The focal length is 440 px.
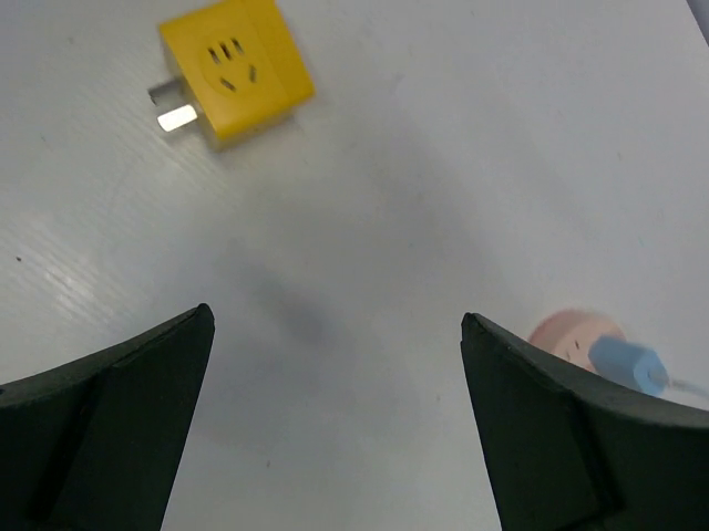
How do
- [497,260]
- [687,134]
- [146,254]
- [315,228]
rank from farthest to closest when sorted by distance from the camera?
[687,134], [497,260], [315,228], [146,254]

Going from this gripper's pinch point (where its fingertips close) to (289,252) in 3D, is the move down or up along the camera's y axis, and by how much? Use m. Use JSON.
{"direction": "up", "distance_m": 0.028}

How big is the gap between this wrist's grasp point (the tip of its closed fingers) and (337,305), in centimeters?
16.4

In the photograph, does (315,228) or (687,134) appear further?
(687,134)

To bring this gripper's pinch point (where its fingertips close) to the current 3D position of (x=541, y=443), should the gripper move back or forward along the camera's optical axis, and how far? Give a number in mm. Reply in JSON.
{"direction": "back", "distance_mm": 62}

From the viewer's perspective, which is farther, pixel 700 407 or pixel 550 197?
pixel 700 407

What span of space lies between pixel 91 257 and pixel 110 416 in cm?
20.0

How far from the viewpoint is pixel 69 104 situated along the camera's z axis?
23.9 cm

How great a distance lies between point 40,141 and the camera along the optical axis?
23.7 cm

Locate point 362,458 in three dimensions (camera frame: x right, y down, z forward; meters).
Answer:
(0.008, 0.150, 0.339)

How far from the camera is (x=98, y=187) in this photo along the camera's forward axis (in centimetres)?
25.0

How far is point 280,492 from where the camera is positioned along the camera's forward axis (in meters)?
0.319

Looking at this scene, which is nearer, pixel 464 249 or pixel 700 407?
pixel 464 249

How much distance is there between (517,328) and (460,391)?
0.074 m

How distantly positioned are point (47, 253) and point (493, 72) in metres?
0.327

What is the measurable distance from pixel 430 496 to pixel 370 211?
0.248 meters

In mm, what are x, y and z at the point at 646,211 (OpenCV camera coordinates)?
(279, -54, 408)

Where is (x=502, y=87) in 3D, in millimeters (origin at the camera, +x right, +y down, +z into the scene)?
(116, -140, 334)

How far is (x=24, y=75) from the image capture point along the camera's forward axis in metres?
0.231

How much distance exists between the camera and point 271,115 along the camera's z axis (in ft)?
0.739

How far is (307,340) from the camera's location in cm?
30.9

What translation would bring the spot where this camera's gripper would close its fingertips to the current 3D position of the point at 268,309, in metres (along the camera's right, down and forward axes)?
(-0.052, 0.010, 0.147)

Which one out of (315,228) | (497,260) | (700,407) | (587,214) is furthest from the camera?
(700,407)

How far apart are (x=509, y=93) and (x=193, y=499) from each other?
379 mm

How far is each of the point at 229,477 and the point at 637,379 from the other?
1.049ft

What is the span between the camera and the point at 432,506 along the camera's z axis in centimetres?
37.0

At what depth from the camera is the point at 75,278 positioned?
0.253m
